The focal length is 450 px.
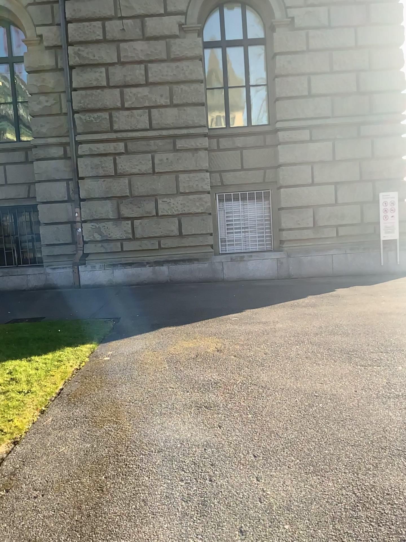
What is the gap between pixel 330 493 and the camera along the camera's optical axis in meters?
2.34

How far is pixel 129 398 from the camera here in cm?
373

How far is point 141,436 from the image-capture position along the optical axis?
3039mm

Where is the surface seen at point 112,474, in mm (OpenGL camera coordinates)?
(-523, -1213, -2604)

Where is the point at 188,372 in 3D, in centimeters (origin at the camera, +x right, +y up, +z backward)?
(-13, -103, -432)

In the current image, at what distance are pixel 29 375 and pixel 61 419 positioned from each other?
1.17 meters

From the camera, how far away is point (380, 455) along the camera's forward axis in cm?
267

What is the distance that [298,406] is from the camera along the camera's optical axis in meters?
3.39

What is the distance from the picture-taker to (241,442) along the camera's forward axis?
288cm

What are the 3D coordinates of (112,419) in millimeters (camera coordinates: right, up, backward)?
(-668, -1142, -3328)

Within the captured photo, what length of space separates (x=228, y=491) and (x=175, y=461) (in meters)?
0.43

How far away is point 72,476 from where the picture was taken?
261 centimetres

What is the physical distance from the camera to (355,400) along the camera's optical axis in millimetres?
3449

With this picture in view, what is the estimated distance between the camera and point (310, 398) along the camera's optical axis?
353 cm

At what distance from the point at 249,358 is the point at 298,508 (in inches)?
96.6
